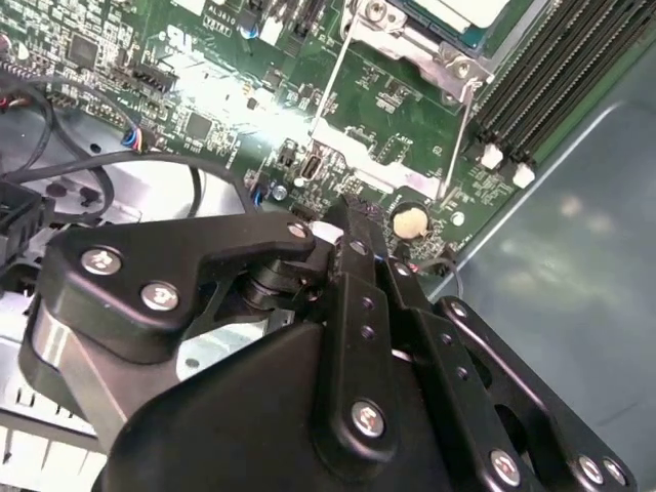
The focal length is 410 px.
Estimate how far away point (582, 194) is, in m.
0.18
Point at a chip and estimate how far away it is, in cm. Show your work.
Pixel: (83, 51)
Endpoints: (70, 48), (97, 55)
Apparent span = √((97 − 70)² + (55 − 48)²) = 28 px
True span ≈ 1.2 cm
Depth = focal length × true span ÷ apparent span = 410 × 1.2 ÷ 28 = 17.6 cm
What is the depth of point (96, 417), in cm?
6.4
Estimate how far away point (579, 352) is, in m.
0.25
